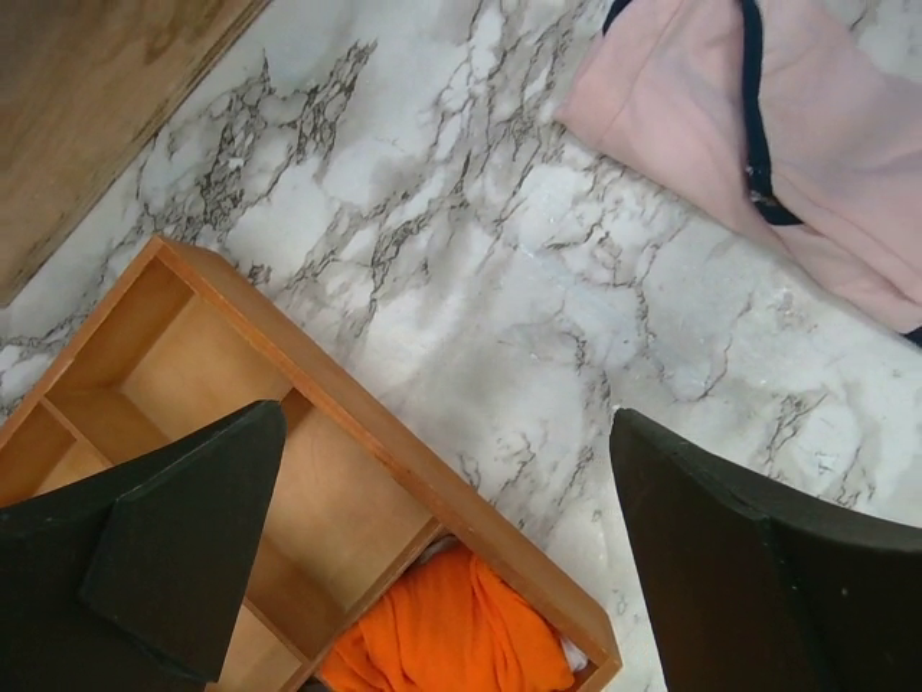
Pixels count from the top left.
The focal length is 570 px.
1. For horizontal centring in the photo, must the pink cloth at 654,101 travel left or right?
left
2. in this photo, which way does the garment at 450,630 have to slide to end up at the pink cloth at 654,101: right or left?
right
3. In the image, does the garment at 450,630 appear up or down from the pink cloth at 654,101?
down
